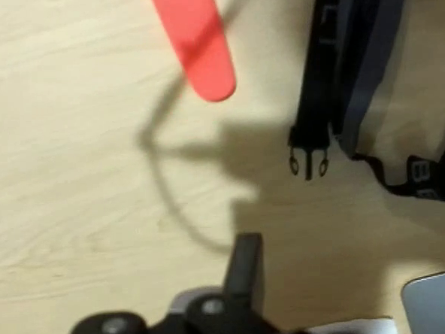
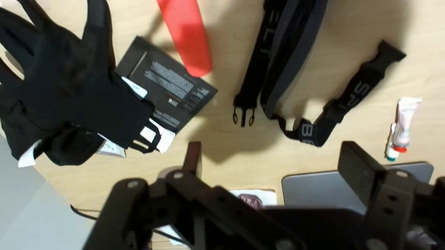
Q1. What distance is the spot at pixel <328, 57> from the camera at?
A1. 31.9cm

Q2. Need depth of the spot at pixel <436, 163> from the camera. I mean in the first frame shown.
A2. 41.0cm

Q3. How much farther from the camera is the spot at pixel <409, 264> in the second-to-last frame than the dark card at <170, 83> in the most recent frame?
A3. 13.5cm

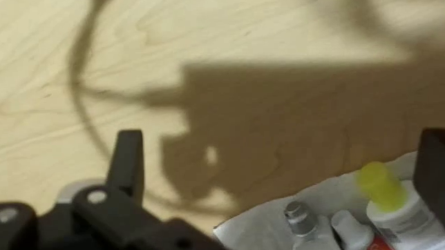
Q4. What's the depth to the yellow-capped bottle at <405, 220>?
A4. 34.3cm

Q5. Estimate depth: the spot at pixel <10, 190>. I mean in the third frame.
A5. 38.3cm

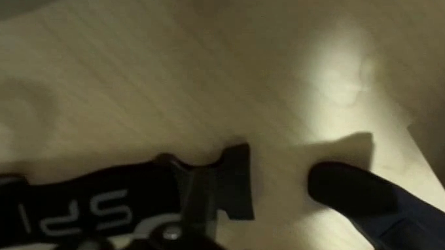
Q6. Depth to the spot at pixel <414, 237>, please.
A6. 20.5cm

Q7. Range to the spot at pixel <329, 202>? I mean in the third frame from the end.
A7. 49.3cm

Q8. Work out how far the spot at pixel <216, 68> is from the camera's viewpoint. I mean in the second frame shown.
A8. 33.8cm

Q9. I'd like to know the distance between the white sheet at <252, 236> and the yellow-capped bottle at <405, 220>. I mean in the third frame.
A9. 10.8cm

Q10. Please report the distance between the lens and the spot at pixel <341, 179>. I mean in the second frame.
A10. 45.2cm

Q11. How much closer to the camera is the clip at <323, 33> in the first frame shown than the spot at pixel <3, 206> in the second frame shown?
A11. 73.7cm

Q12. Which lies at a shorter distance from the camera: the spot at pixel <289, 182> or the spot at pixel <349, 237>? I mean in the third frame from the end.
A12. the spot at pixel <349, 237>

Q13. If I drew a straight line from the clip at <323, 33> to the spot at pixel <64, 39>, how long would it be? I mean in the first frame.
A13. 19.1cm

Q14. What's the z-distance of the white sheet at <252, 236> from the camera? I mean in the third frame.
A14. 38.6cm

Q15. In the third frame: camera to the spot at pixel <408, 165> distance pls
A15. 34.9cm

